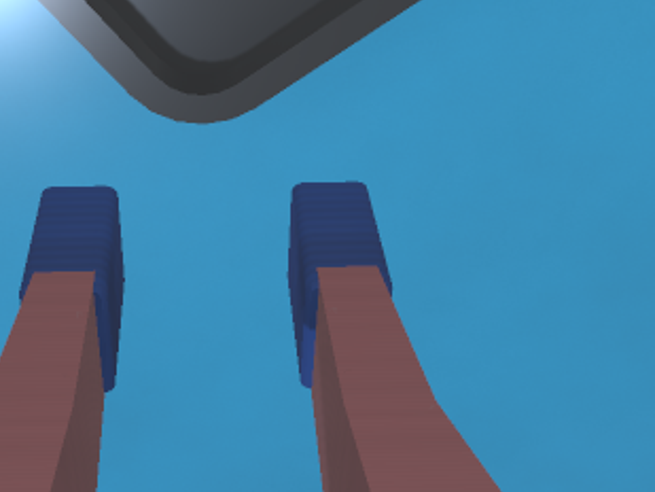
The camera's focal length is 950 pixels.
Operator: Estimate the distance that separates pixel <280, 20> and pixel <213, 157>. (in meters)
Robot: 0.04 metres
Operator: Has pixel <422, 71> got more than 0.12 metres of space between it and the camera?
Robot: yes
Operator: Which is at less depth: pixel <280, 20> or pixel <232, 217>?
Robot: pixel <280, 20>
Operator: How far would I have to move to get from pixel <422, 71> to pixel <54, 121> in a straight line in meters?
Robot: 0.08 metres
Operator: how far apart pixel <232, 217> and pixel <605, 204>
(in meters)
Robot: 0.09 metres
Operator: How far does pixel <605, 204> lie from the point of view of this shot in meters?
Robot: 0.24 metres
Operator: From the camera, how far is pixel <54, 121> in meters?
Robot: 0.21 metres
